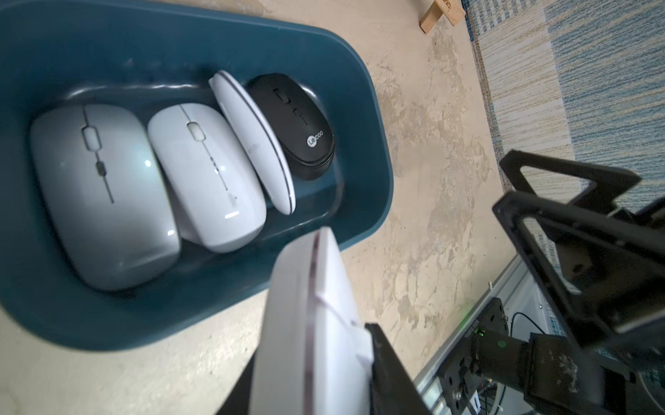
What's the range from the camera to the point at (214, 340)? Measure in metres. Digits only. 0.192
Estimate the distance from the camera to the point at (376, 351). Measure in metres. Digits only. 0.079
How far is the point at (560, 370) from where the picture was taken? Measure in metres. Digits only. 0.303
What's the range from the camera to the point at (169, 201)? Measure in metres. Digits only. 0.157
Let me know the depth of the point at (286, 108). Measure in metres. Digits only. 0.209
Guess how far the point at (438, 390) is from the lens. Measure in metres. Digits only. 0.346
Give the depth of the point at (378, 188) relative to the camera. Measure in metres. Digits only. 0.244
